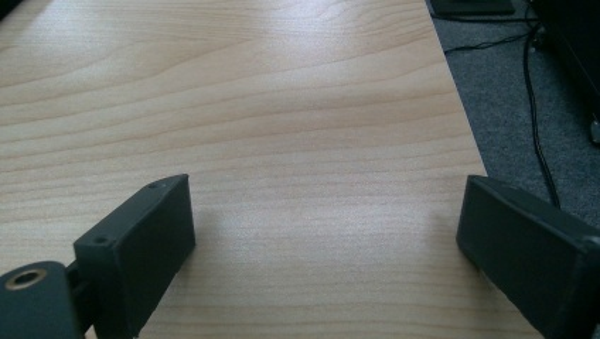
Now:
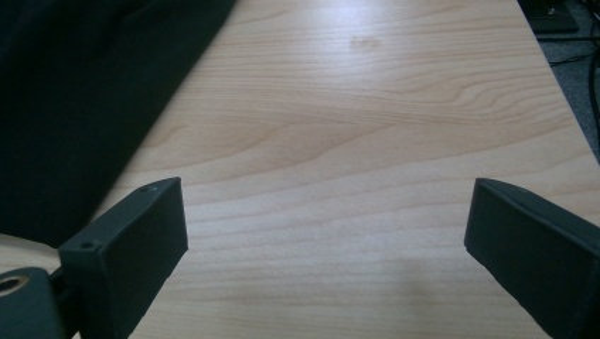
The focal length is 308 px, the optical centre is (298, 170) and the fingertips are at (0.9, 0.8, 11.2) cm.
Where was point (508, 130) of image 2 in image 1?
[368, 42]
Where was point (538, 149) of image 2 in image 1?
[395, 58]
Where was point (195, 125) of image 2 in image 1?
[27, 45]
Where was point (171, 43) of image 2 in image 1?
out of view
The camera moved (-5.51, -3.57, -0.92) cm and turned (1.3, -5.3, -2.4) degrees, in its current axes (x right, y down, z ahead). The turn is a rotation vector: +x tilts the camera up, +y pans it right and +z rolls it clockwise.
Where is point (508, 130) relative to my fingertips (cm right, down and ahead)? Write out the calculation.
In image 1: (368, 42)
Lens distortion: small
Without the rotation = (368, 42) rotated by (-1.3, 5.3, 2.4) degrees = (403, 51)
Shift in x = 403 − 508 = -105 px
Pixels from centre = 403 − 298 = 105 px
Depth = (focal length × move right − pixels from centre × move ahead) / shift = (308 × (-5.51) − 105 × (-0.92)) / (-105) = (-1697.08 − (-96.6)) / (-105) = -1600.48 / (-105) = 15.2 cm
Right of the camera = (x − centre x) × depth / focal length = (508 − 298) × 15.2 / 308 = 10.4 cm
Down from the camera = (y − centre y) × depth / focal length = (130 − 170) × 15.2 / 308 = -2.0 cm
Offset = (right, down, depth) − fingertips = (10.4, -2.0, 15.2) − (0.9, 0.8, 11.2) = (9.5, -2.8, 4.0) cm
Is that point where the fingertips would close? no
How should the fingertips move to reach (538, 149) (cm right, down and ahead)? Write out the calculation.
In image 1: (395, 58)
Lens distortion: small
Without the rotation = (395, 58) rotated by (-1.3, 5.3, 2.4) degrees = (431, 67)
Shift in x = 431 − 538 = -107 px
Pixels from centre = 431 − 298 = 133 px
Depth = (focal length × move right − pixels from centre × move ahead) / shift = (308 × (-5.51) − 133 × (-0.92)) / (-107) = (-1697.08 − (-122.36)) / (-107) = -1574.72 / (-107) = 14.7 cm
Right of the camera ≈ 11.6 cm
Down from the camera ≈ -1.0 cm
Offset = (right, down, depth) − fingertips = (11.6, -1.0, 14.7) − (0.9, 0.8, 11.2) = (10.7, -1.8, 3.5) cm
Is that point where the fingertips would close? no
